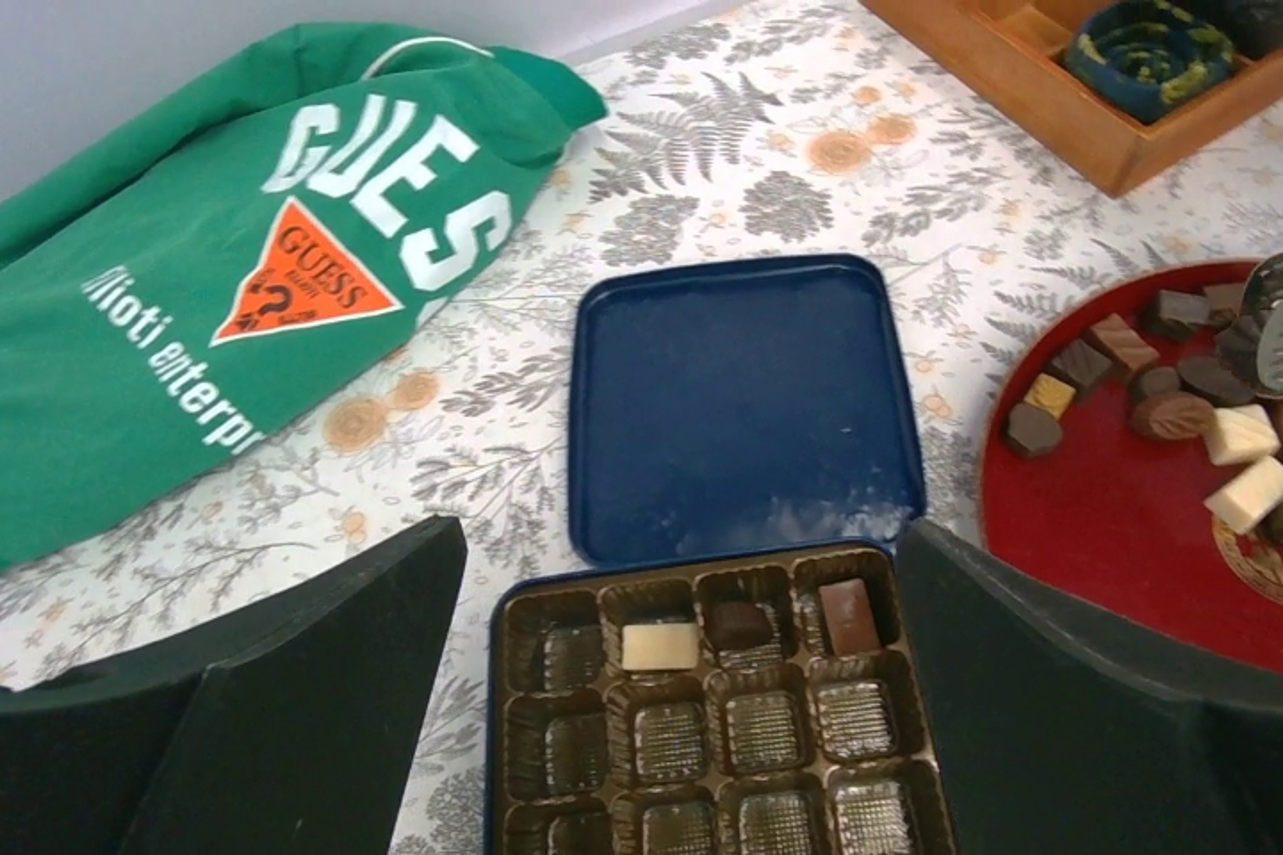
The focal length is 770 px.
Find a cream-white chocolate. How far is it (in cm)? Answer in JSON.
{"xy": [1262, 485], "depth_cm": 35.9}
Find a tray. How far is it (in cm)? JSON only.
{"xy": [995, 40], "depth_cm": 48.5}
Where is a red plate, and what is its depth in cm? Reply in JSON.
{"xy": [1100, 524], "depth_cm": 37.5}
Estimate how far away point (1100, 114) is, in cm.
44.4
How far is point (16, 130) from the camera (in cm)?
50.8
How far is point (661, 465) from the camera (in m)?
0.422
